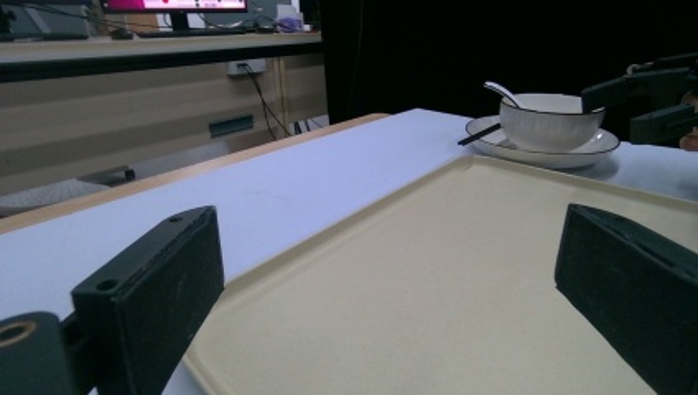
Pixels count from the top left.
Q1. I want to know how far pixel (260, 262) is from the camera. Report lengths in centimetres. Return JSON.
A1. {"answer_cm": 25.1}

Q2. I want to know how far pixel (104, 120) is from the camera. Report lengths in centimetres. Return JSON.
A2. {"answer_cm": 119.8}

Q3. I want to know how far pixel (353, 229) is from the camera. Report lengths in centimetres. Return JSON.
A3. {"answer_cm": 30.5}

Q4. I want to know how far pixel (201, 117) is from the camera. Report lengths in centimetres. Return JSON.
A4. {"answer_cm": 141.1}

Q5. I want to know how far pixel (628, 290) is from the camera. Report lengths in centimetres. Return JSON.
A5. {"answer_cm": 7.1}

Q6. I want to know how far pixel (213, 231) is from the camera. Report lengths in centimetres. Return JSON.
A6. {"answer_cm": 8.8}

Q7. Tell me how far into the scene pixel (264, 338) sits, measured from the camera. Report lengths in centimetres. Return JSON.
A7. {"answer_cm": 20.4}

